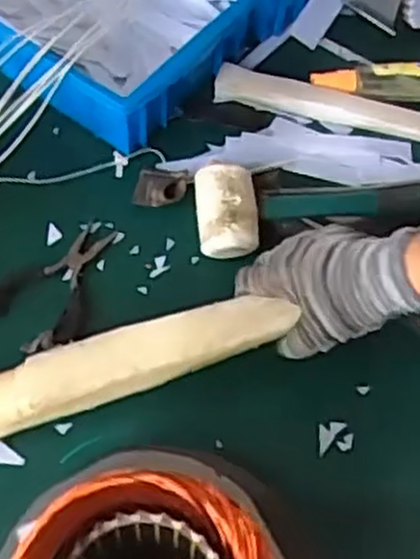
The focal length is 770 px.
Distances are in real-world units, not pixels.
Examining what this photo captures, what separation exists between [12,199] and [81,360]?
0.592ft

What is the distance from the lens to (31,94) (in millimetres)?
624

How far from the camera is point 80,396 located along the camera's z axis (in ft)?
1.77

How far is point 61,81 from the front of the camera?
62.3 centimetres

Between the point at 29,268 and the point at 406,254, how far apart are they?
11.95 inches

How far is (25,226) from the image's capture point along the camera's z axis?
2.112 ft

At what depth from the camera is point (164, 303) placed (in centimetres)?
61.9

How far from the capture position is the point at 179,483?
405 millimetres

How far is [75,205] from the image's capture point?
65.5 centimetres

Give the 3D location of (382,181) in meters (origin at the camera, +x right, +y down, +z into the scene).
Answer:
(0.156, -0.089, 0.695)

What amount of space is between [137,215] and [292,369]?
0.607 ft

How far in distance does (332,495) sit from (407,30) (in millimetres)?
435

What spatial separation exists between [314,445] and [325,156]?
264 millimetres

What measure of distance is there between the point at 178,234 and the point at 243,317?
0.424 feet

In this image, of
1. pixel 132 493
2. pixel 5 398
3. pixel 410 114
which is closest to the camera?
pixel 132 493

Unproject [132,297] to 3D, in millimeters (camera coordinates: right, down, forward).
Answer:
(-62, 13, 620)

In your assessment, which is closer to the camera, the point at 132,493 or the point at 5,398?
the point at 132,493

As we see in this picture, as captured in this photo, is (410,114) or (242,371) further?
(410,114)

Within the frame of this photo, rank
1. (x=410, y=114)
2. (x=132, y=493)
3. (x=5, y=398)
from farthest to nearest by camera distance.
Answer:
1. (x=410, y=114)
2. (x=5, y=398)
3. (x=132, y=493)

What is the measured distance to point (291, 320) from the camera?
54.7 centimetres

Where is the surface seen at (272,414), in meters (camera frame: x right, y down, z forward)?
(0.044, 0.093, 0.575)

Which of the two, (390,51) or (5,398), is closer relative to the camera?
(5,398)

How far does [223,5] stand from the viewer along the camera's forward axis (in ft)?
2.32
